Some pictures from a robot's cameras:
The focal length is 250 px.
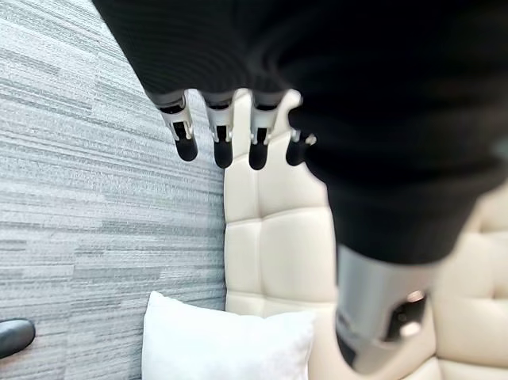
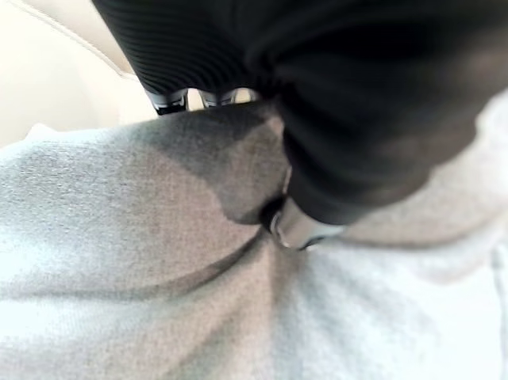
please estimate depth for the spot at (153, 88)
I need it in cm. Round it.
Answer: 10
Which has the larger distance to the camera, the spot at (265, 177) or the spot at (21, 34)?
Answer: spot at (21, 34)
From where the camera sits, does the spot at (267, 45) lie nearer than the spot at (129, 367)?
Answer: yes
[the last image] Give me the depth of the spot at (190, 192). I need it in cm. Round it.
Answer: 10
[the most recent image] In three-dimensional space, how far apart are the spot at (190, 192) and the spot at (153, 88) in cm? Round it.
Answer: 4
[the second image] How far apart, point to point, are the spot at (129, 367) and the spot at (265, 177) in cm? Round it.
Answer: 9
